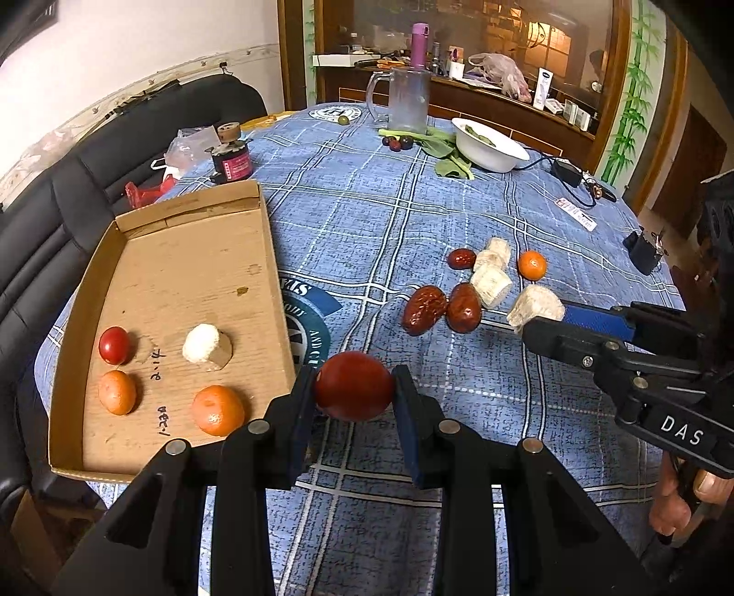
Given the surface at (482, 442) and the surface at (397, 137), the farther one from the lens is the surface at (397, 137).
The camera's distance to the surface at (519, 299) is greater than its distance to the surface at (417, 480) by 6.4 centimetres.
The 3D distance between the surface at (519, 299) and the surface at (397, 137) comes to 45.0 centimetres.
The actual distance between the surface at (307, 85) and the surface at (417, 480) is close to 173.4 centimetres.
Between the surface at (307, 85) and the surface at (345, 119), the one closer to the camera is the surface at (345, 119).
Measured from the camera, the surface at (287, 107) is 127.6 centimetres away.
